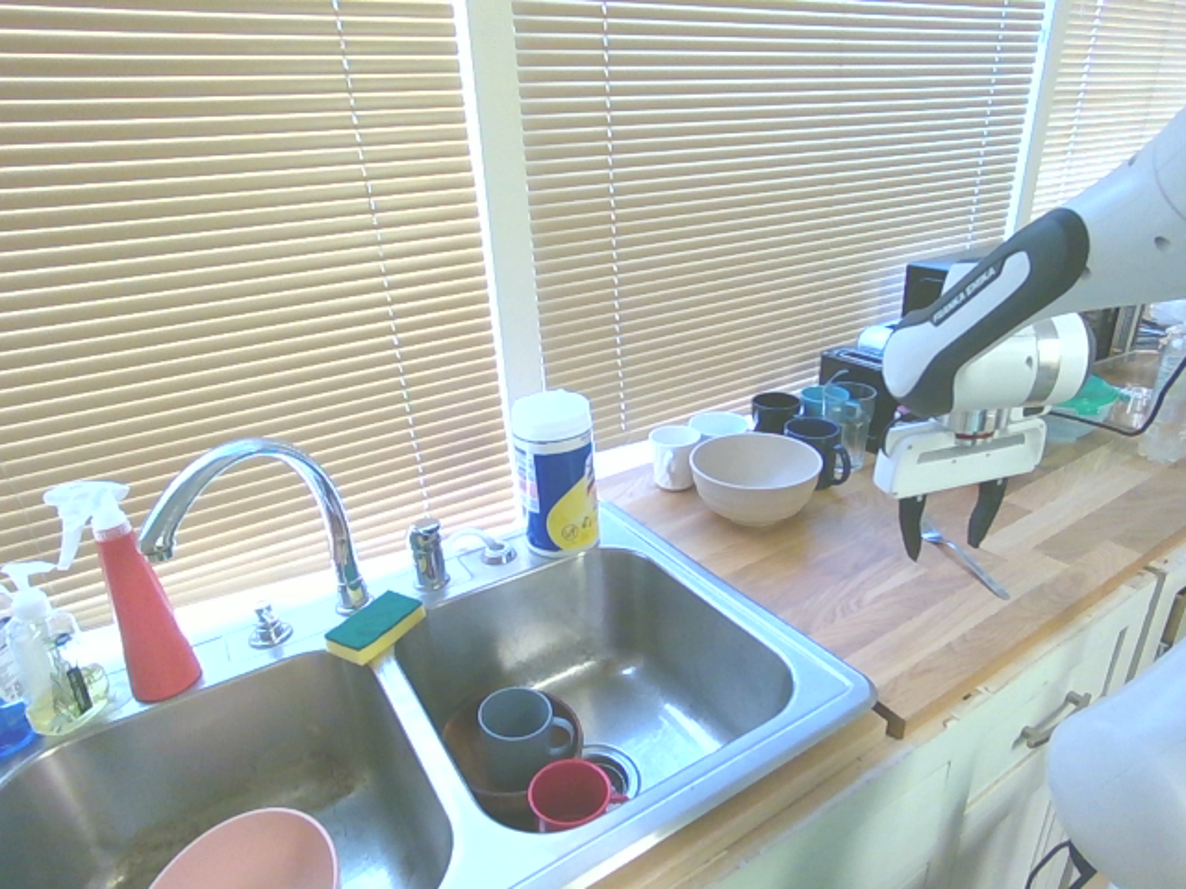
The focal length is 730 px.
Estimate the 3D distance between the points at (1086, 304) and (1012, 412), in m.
0.282
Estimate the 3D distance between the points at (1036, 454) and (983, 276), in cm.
36.1
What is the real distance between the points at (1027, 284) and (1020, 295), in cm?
0.9
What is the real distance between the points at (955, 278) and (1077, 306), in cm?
22.8
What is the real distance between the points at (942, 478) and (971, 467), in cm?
3.8
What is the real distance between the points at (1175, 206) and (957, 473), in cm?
41.7
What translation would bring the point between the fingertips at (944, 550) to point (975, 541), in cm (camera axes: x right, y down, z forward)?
3.9, -1.1, 0.1
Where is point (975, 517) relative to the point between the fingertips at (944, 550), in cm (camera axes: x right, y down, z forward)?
3.5, -4.1, -0.5
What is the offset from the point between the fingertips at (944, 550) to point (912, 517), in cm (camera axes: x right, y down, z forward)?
-5.9, -4.5, -4.7
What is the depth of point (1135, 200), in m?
0.463
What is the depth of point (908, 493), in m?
0.809
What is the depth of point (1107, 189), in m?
0.484
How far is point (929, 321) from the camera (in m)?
0.634
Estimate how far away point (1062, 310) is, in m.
0.525
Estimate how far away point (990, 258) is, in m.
0.561
